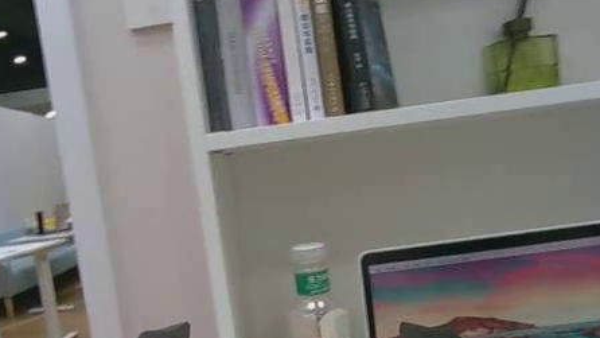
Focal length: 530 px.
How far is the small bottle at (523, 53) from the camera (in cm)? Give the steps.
True size: about 9.7 cm
Edges: (485, 58), (557, 49)
Size in pixels = sqrt((557 - 485)^2 + (58 - 49)^2) = 73 px
Distance = focal length * true size / size in pixels = 530 * 9.7 / 73 = 70.4 cm
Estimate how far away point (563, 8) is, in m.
0.781
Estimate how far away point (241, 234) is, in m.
0.818
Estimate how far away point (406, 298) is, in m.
0.465
